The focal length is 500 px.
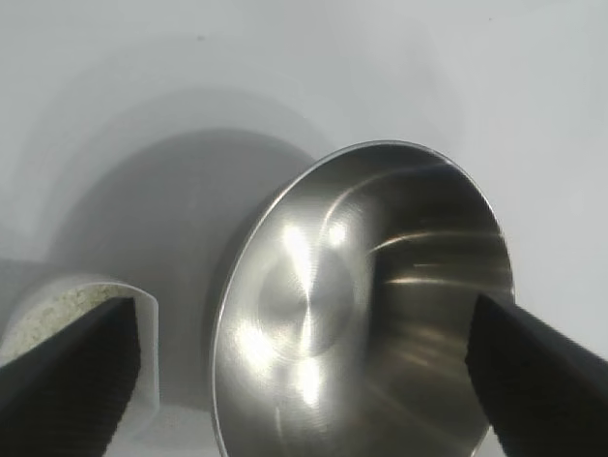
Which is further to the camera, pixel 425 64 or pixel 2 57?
pixel 425 64

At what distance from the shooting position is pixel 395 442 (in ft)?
1.059

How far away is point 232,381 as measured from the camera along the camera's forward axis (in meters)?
0.323

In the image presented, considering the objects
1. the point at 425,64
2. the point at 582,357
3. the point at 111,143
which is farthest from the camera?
the point at 425,64

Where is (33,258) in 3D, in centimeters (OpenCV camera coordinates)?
(-14.8, 1.6, 27.7)

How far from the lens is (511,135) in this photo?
0.462 m

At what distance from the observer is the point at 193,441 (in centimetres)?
33.1

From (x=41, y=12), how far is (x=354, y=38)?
8.51 inches

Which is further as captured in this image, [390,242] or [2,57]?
[390,242]

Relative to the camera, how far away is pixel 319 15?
1.213ft

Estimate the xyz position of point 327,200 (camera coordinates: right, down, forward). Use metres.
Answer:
(0.016, -0.019, 0.343)

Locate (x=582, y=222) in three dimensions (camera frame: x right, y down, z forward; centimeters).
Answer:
(28.8, -0.7, 51.7)

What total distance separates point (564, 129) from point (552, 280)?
151 millimetres

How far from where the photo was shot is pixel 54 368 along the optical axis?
8.8cm

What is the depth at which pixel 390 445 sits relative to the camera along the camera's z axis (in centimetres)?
32.3

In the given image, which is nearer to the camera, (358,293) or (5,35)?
(5,35)

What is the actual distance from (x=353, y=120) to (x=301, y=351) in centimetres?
17.8

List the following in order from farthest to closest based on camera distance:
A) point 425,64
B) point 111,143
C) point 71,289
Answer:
point 425,64 → point 111,143 → point 71,289

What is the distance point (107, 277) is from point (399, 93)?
0.863 ft

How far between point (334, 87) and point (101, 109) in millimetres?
169

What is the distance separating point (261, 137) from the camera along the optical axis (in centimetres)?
34.7

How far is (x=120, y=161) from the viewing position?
0.979 ft

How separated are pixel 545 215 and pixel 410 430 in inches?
10.71
